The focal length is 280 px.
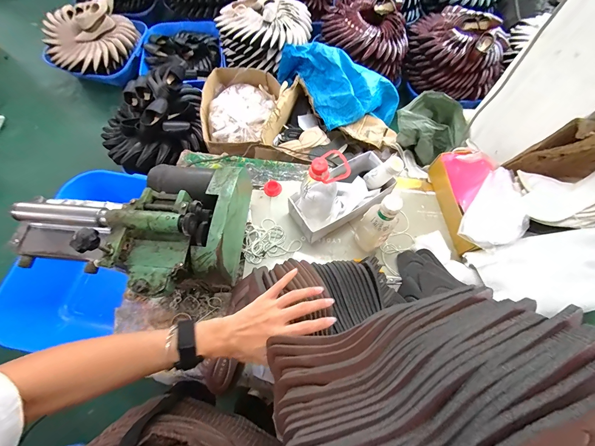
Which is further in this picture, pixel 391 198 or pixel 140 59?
pixel 140 59

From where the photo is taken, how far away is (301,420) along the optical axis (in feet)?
0.866

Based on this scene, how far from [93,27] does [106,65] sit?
8.49 inches

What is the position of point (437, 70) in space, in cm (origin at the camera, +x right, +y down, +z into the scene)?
(77.7, -84.8, 152.8)

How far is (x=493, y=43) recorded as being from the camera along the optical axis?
144.2 centimetres

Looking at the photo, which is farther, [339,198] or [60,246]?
[339,198]

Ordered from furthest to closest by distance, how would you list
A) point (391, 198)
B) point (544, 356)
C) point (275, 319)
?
point (391, 198) > point (275, 319) > point (544, 356)

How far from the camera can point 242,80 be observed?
4.603 feet

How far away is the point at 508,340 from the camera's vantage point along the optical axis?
0.200 m

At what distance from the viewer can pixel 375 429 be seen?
0.727 ft

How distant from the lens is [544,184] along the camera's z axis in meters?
0.673

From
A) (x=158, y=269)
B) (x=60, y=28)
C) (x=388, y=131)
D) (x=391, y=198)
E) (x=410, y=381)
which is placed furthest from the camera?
(x=60, y=28)

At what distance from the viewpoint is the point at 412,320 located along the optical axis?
0.253m

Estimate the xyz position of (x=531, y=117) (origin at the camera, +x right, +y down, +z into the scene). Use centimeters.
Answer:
(62.6, -28.2, 73.8)

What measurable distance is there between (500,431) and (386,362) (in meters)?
0.096

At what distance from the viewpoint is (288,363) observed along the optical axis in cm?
32.3

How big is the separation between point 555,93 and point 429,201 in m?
0.374

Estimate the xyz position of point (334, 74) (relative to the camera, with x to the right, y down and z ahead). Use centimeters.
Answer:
(17.3, -69.7, 129.4)

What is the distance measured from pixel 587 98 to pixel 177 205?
2.918ft

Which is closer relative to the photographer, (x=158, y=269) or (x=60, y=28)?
(x=158, y=269)

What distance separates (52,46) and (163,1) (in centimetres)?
74.3

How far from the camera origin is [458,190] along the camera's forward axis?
2.434 ft

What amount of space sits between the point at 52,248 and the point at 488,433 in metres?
0.680
